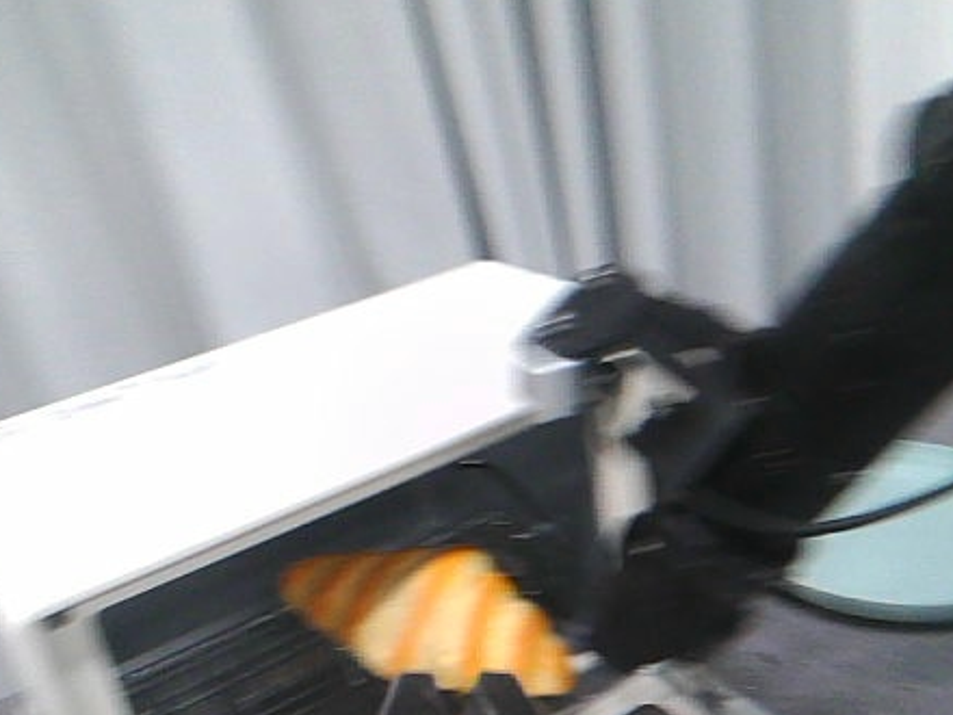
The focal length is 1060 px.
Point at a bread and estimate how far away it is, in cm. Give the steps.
Position in the image: (436, 609)
Opposite edges: (295, 609), (548, 623)
Apparent size = √((548 − 295)² + (623 − 609)²) = 253 px
Real size ≈ 12.7 cm
Distance = focal length × real size / apparent size = 1060 × 12.7 / 253 = 53.2 cm
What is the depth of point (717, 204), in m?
0.910
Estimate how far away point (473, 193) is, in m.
0.795
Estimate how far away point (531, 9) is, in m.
0.759
